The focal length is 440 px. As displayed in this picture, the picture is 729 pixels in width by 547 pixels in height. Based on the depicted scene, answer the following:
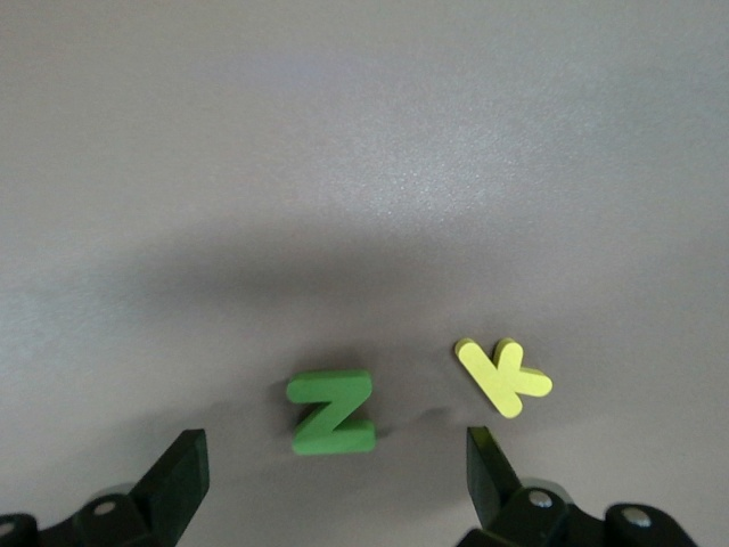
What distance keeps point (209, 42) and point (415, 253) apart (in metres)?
0.106

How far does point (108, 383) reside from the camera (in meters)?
0.170

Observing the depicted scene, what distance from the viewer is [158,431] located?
6.79 inches

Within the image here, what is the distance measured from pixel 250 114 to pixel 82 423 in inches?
5.38

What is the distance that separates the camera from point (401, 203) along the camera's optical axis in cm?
16.3

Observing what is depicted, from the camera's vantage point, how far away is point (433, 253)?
6.50 inches

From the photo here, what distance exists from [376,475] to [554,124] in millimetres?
150

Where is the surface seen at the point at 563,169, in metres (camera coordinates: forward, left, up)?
(0.162, -0.072, 0.039)

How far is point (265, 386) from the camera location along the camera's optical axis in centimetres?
17.1

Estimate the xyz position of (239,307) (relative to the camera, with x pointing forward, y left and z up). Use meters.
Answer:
(0.167, 0.048, -0.012)

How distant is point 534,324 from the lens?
16.8cm

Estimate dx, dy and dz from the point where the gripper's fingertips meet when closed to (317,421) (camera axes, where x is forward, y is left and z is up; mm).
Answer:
(4, 8, 4)

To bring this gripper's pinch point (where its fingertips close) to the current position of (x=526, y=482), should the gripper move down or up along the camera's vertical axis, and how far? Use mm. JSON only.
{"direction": "down", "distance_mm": 22}

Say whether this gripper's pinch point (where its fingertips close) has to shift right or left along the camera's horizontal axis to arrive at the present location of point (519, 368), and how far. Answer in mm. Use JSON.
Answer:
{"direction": "right", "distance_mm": 68}

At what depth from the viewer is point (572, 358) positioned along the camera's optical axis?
0.170m

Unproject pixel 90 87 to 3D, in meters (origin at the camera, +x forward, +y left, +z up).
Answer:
(0.159, 0.100, 0.068)

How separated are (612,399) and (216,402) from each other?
0.155 m

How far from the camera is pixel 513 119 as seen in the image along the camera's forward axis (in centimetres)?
16.0

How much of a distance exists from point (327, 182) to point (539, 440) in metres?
0.130

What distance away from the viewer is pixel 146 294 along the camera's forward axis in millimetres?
167

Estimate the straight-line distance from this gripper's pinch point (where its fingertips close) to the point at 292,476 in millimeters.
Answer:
30

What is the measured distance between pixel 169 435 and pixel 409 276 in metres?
0.113
